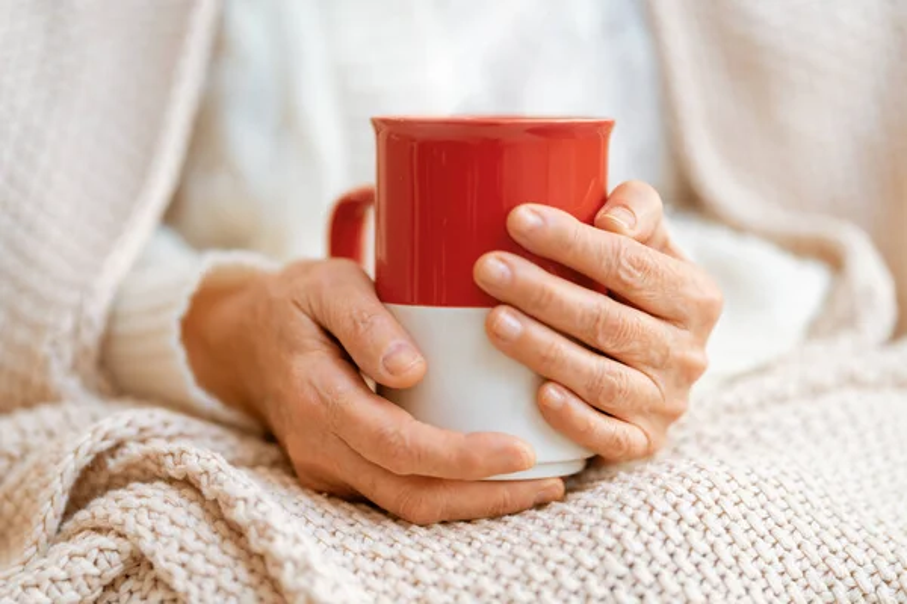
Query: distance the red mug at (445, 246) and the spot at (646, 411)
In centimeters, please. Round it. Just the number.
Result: 9
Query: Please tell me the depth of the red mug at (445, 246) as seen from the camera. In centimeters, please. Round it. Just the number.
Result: 46
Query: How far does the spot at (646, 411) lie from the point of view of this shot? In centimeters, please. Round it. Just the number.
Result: 50
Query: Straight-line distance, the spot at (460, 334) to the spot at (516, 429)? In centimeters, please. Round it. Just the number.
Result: 3
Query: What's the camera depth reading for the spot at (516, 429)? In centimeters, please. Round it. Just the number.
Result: 47
